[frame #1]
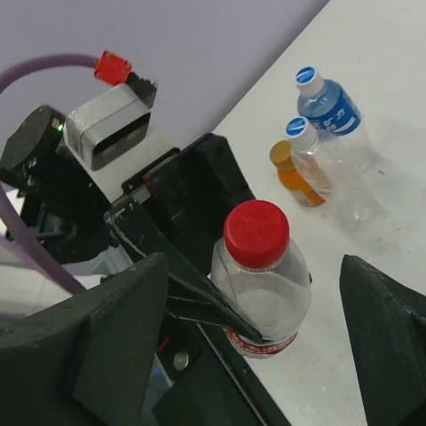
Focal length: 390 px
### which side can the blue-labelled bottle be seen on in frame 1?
right

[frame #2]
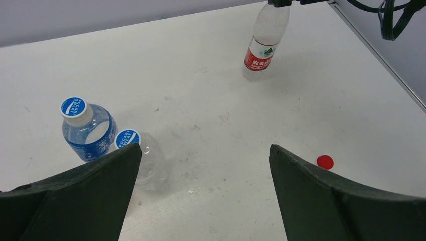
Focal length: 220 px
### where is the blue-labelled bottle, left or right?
left

